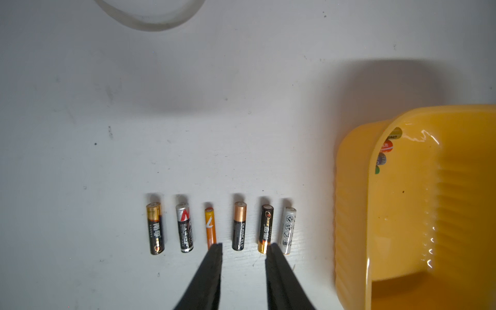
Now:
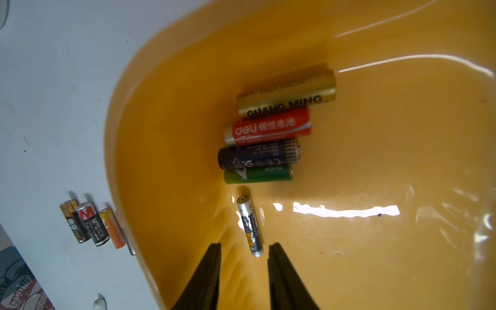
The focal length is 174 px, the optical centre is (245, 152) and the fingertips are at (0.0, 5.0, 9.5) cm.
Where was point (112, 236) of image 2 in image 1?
[212, 238]
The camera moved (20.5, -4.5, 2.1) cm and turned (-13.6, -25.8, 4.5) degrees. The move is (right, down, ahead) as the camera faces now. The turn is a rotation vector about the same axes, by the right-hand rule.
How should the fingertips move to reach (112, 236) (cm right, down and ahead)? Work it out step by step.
Match in image 1: (212, 238)
Lens distortion: small
With the camera's turn undone = (212, 238) rotated by (13.6, 25.8, -4.5) degrees = (297, 191)
Parallax in x = 297 - 112 = 185 px
Pixels from centre = 297 - 245 = 52 px
Depth = (focal length * move right - pixels from centre * move ahead) / parallax = (174 * 20.5 - 52 * 2.1) / 185 = (3567 - 109.2) / 185 = 3457.8 / 185 = 18.7 cm
Right of the camera: about -14.4 cm
Down from the camera: about 8.5 cm
Offset = (right, down, depth) - fingertips = (-14.4, 8.5, 18.7) - (0.0, 5.0, 9.5) = (-14.4, 3.5, 9.2) cm
Is that point where the fingertips would close? no
